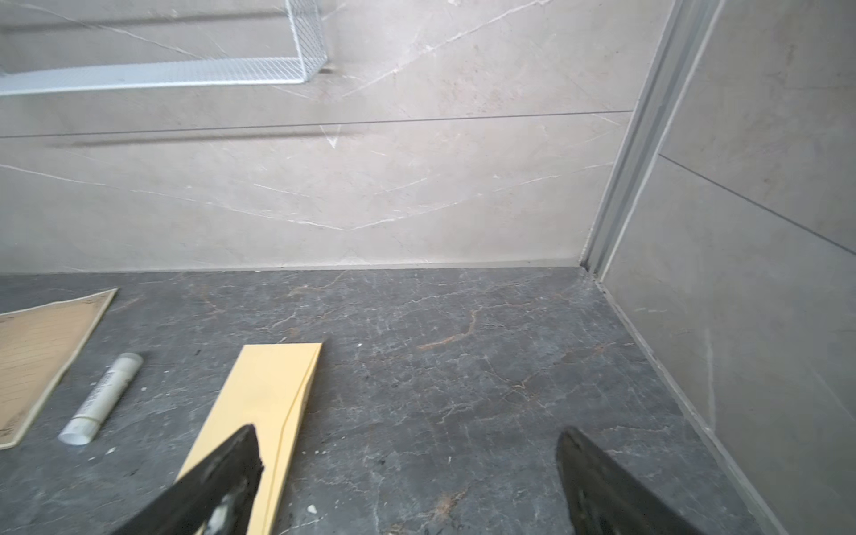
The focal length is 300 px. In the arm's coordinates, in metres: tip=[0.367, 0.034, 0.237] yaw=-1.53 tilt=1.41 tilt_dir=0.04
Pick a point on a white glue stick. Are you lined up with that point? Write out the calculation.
White glue stick: at (78, 433)
Where the gripper would land if it went straight down: below the image
Gap right in the image: about -0.349 m
Gap up in the image: about 0.116 m
Image right, in the arm's axes = (cos(yaw), sin(yaw)) = (cos(-1.53), sin(-1.53)) = (0.041, -0.999)
Image up, in the arm's axes = (-sin(yaw), cos(yaw)) = (0.999, 0.041)
Move = gap right * image right + gap up * image up = -0.349 * (0.041, -0.999) + 0.116 * (0.999, 0.041) = (0.102, 0.353) m
Goal = tip + move = (0.367, 0.034) + (0.102, 0.353) = (0.469, 0.387) m
Distance to move = sqrt(0.102^2 + 0.353^2) = 0.367 m
Lined up (within 0.02 m)? 0.367 >= 0.02, so no
